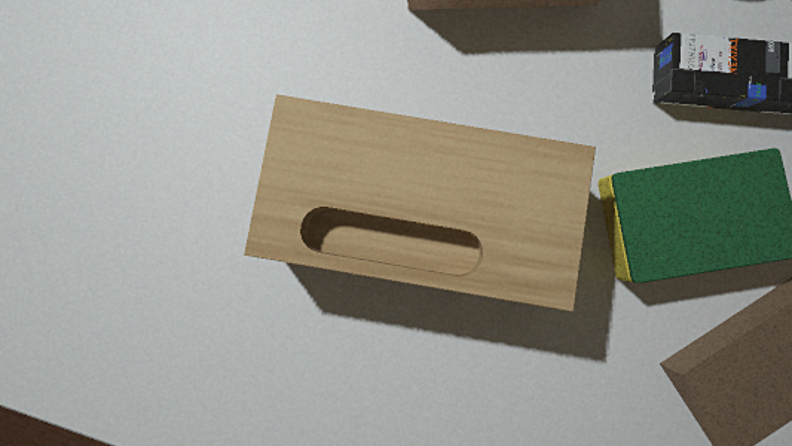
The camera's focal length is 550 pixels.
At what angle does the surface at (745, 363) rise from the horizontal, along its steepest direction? ~23°.
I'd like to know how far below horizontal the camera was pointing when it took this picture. ~87°.
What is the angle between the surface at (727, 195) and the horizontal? ~0°.
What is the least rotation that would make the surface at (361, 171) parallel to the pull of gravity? ~90°.
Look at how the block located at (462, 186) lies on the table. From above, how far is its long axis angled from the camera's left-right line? ~10°.
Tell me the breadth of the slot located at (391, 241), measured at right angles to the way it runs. ~2.4cm.
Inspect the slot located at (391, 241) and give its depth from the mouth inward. ~1.9cm.
